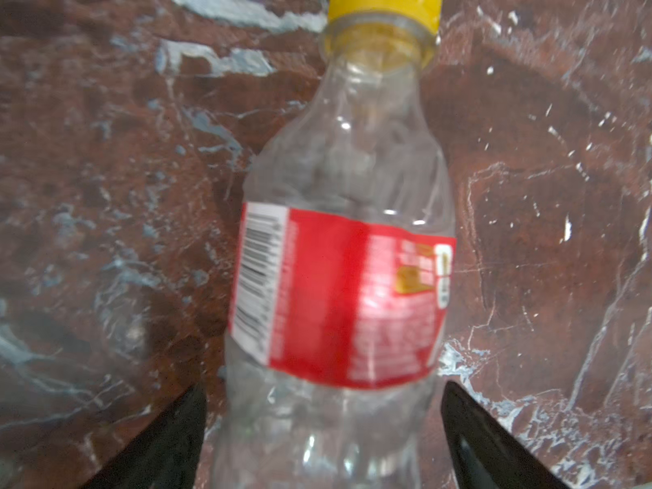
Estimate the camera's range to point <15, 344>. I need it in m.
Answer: 0.085 m, roughly.
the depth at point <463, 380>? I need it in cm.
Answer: It's roughly 14.9 cm from the lens.
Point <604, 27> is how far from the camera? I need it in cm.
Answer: It's roughly 14.6 cm from the lens.
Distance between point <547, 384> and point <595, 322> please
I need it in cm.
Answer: roughly 5.0 cm
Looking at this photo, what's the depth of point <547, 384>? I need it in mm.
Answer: 172 mm from the camera.
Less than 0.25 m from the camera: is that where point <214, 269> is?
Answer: yes
